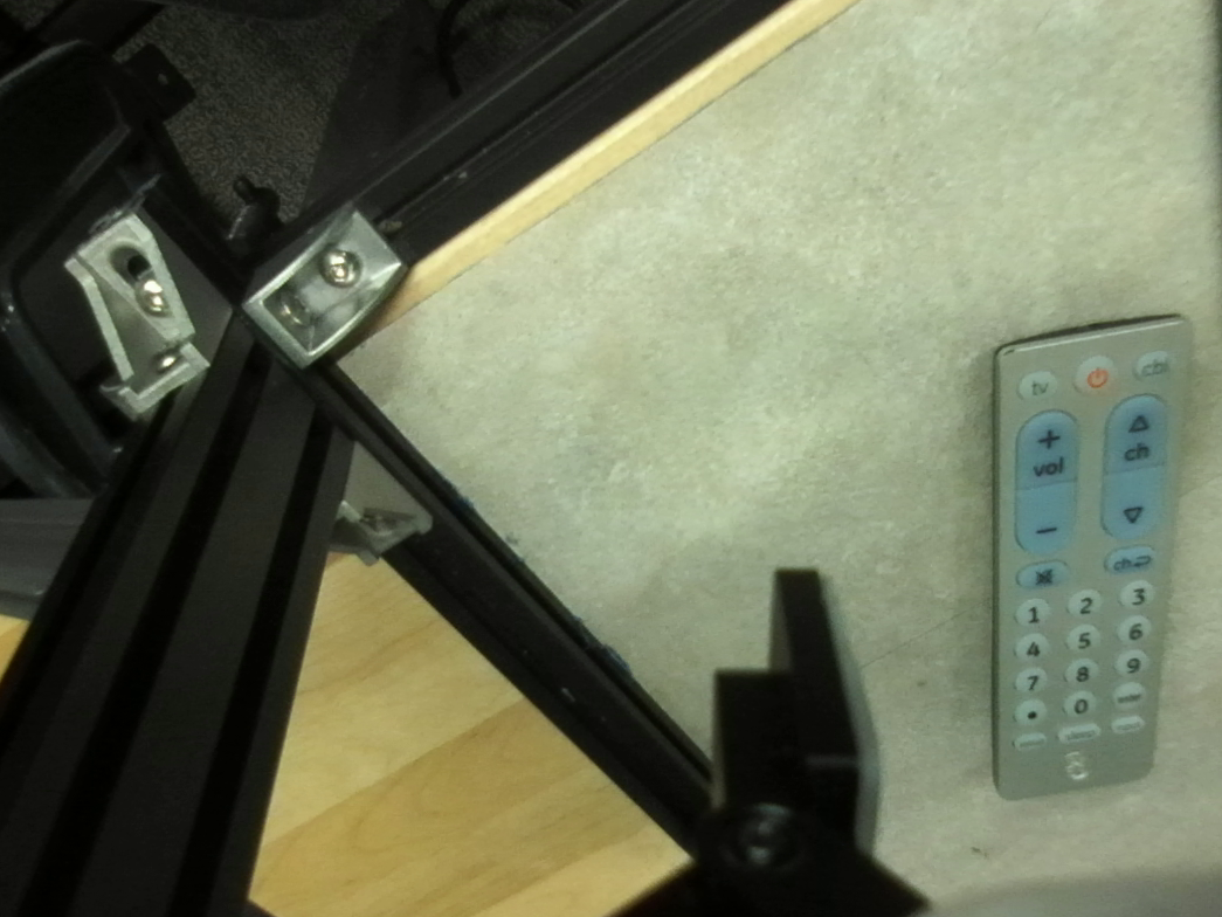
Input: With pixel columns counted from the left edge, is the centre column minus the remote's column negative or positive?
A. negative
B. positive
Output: A
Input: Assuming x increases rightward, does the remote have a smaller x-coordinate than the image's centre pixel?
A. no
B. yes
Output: A
